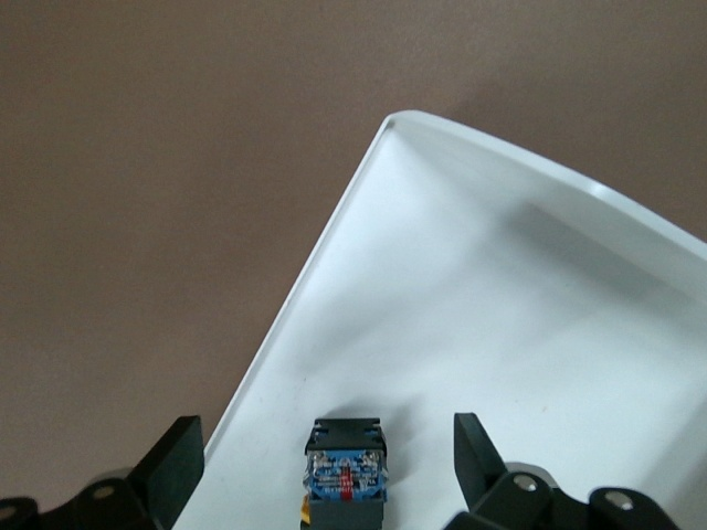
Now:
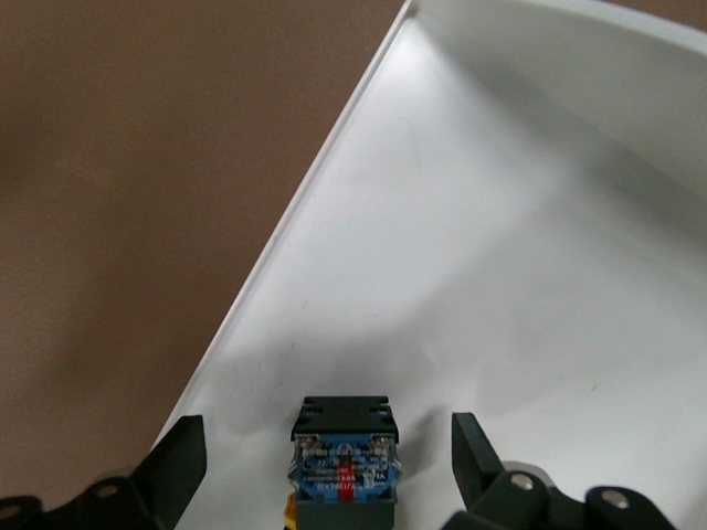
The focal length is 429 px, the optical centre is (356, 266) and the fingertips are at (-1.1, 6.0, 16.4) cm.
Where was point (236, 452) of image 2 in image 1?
[261, 464]
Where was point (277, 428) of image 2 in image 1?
[294, 446]
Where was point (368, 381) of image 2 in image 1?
[363, 407]
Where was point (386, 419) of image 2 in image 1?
[376, 438]
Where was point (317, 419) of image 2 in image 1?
[324, 438]
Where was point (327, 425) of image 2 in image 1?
[331, 444]
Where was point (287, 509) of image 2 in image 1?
[303, 507]
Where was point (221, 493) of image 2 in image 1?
[251, 496]
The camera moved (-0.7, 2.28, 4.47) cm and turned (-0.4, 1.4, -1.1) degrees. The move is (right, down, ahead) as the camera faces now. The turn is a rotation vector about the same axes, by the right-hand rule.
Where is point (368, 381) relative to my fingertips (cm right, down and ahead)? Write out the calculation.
Same point in image 1: (363, 407)
Lens distortion: small
Corrected for the turn = (363, 407) rotated by (0.4, -1.4, 1.1) degrees = (350, 404)
Parallax in y = 404 - 381 = 23 px
Pixels from centre = 404 - 266 = 138 px
Depth = (focal length · move down - pixels from centre · move ahead) / parallax = (429 · 2.28 - 138 · 4.47) / 23 = (978.12 - 616.86) / 23 = 361.26 / 23 = 15.7 cm
Right of the camera = (x - centre x) · depth / focal length = (368 - 356) · 15.7 / 429 = 0.4 cm
Down from the camera = (y - centre y) · depth / focal length = (381 - 266) · 15.7 / 429 = 4.2 cm
Offset = (right, down, depth) - fingertips = (0.4, 4.2, 15.7) - (-1.1, 6.0, 16.4) = (1.5, -1.8, -0.7) cm
Between the fingers? no
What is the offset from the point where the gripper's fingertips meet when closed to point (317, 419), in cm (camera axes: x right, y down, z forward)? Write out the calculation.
Same point in image 1: (324, 438)
Lens distortion: small
Corrected for the turn = (324, 438) rotated by (0.4, -1.4, 1.1) degrees = (310, 434)
Parallax in y = 434 - 419 = 15 px
Pixels from centre = 434 - 266 = 168 px
Depth = (focal length · move down - pixels from centre · move ahead) / parallax = (429 · 2.28 - 168 · 4.47) / 15 = (978.12 - 750.96) / 15 = 227.16 / 15 = 15.1 cm
Right of the camera = (x - centre x) · depth / focal length = (317 - 356) · 15.1 / 429 = -1.4 cm
Down from the camera = (y - centre y) · depth / focal length = (419 - 266) · 15.1 / 429 = 5.4 cm
Offset = (right, down, depth) - fingertips = (-1.4, 5.4, 15.1) - (-1.1, 6.0, 16.4) = (-0.3, -0.6, -1.3) cm
Between the fingers? yes
